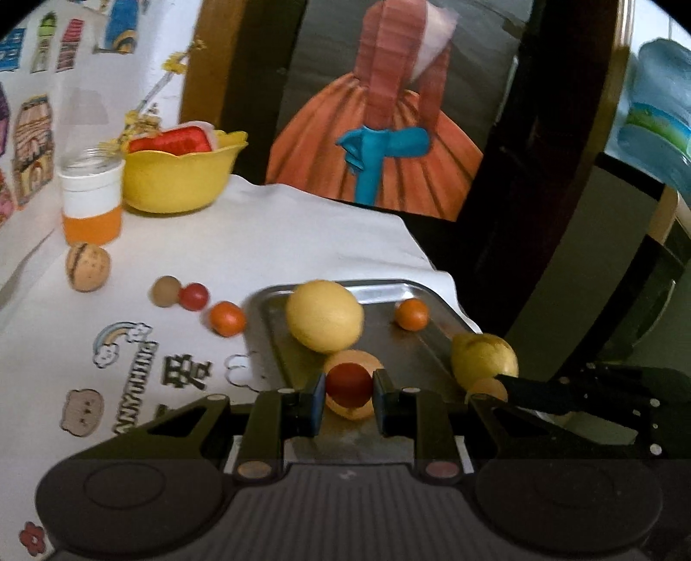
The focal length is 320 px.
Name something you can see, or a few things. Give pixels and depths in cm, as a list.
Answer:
- red fruit (348, 384): 14.5 cm

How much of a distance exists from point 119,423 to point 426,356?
0.823 ft

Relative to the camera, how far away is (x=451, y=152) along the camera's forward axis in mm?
816

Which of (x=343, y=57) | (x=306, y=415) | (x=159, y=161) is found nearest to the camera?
(x=306, y=415)

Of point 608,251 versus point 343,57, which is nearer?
point 608,251

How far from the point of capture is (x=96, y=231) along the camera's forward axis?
10.44 inches

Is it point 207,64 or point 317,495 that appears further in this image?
point 207,64

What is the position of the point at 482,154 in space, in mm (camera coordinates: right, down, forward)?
(402, -435, 834)

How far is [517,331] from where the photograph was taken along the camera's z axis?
84.6 centimetres

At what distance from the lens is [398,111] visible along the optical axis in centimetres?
71.5

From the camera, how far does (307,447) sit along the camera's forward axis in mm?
181

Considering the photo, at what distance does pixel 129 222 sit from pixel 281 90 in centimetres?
49.7

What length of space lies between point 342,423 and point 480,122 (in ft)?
2.973

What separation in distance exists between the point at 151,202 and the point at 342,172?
554 mm

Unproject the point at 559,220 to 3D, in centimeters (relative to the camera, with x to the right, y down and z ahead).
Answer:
(56.0, -20.9, 69.9)

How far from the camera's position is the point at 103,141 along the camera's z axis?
1.005ft

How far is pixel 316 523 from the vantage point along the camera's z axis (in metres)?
0.045

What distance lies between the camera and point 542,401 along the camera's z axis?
0.161m
